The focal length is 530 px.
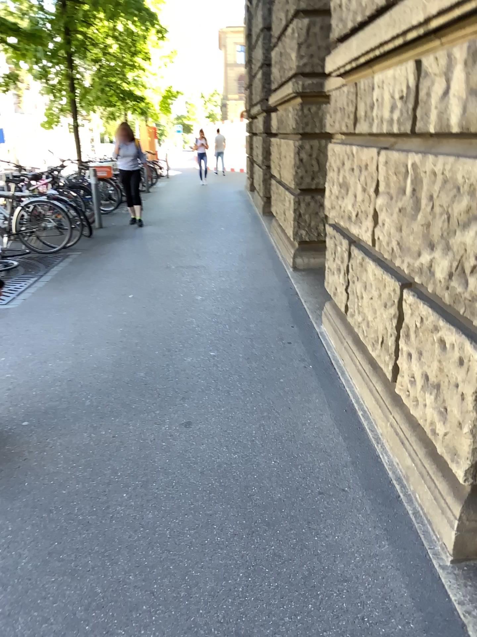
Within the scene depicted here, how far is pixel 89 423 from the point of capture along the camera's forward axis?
2684 millimetres

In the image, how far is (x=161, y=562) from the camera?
1789 mm

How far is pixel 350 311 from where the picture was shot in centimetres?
299

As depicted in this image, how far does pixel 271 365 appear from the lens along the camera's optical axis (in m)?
3.24

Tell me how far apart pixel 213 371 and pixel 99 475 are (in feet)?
3.61

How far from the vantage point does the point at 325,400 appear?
2.79 meters

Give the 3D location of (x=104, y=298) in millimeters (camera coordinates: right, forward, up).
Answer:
(-1205, 4723, 160)

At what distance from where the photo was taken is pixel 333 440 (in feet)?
8.00

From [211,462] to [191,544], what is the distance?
0.49 m

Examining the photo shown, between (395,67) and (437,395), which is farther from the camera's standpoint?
(395,67)

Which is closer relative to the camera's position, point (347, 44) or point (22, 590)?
point (22, 590)

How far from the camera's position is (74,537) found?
1.93 metres

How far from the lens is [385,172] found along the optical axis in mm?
2217

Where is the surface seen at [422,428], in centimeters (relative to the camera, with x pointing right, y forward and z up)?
(66, 191, -40)

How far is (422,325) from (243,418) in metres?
1.13

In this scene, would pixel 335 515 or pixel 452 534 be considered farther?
pixel 335 515

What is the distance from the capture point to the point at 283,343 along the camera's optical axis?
140 inches

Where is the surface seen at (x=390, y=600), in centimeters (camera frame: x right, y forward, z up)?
(46, 160, -85)

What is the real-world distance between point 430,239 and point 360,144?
40.3 inches

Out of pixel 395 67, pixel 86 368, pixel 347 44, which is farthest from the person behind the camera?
pixel 86 368

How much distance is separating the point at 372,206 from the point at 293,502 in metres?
1.33

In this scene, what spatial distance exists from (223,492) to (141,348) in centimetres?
167

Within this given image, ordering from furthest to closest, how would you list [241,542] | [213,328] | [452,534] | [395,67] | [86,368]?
[213,328] > [86,368] > [395,67] > [241,542] > [452,534]
